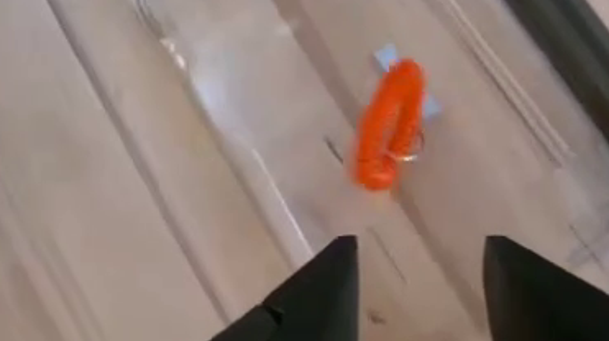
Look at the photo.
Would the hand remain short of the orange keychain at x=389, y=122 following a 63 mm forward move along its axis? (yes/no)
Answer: Yes.
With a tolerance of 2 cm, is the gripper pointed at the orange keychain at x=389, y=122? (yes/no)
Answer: Yes.
